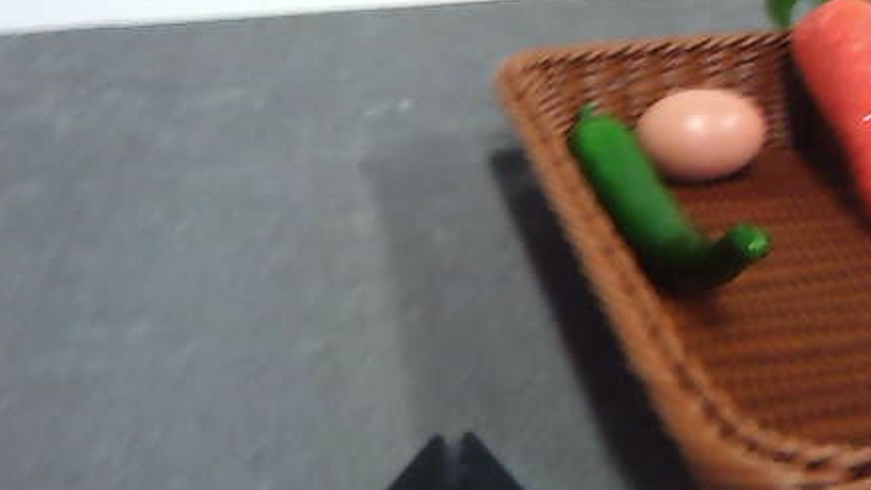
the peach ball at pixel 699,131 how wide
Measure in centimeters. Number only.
5.8
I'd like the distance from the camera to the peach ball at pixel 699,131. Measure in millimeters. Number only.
410
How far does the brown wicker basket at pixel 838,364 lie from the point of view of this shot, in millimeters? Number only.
316
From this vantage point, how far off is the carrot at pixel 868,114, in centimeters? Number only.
39.3
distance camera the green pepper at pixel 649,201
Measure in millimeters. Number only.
366
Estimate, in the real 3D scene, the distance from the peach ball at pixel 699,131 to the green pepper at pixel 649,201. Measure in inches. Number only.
2.5
